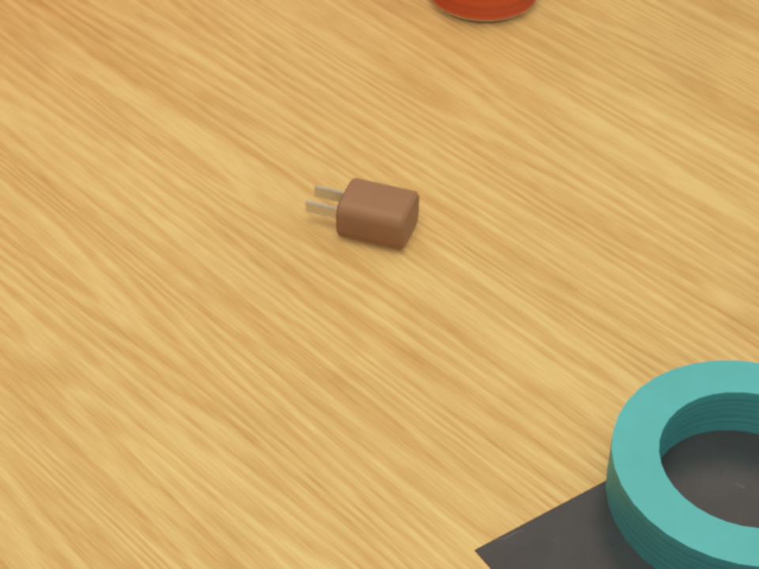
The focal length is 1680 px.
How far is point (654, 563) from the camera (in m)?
0.681
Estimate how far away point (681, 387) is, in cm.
72.6
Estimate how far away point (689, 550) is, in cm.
66.2
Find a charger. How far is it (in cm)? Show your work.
Position in the image: (370, 212)
Edge pixels: (355, 238), (368, 180)
Apparent span = √((368 − 355)² + (238 − 180)²) = 59 px
Actual span ≈ 3.0 cm
Distance from the camera = focal length × actual span ÷ apparent span = 1680 × 3.0 ÷ 59 = 85.4 cm
